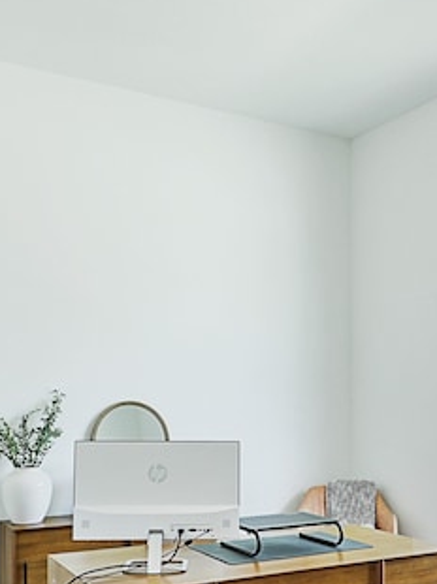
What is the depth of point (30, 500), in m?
3.48
